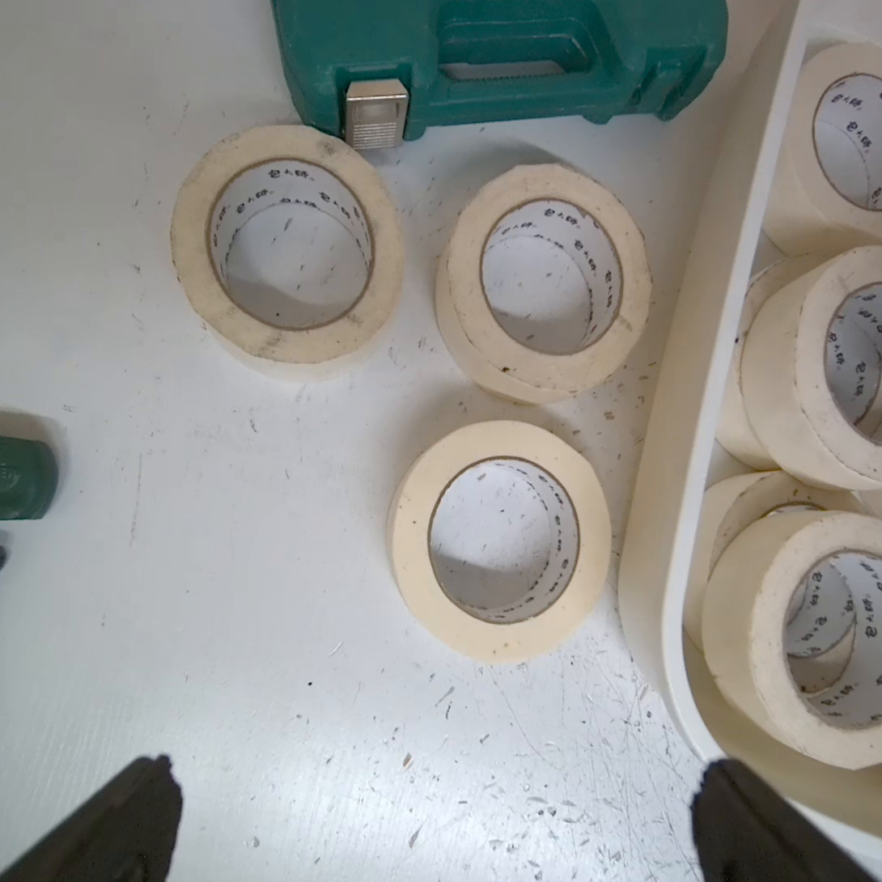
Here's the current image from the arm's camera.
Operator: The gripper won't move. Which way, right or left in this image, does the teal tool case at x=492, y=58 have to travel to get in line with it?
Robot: left
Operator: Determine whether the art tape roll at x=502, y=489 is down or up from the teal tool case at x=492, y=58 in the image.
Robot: down
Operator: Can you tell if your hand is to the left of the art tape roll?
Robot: yes
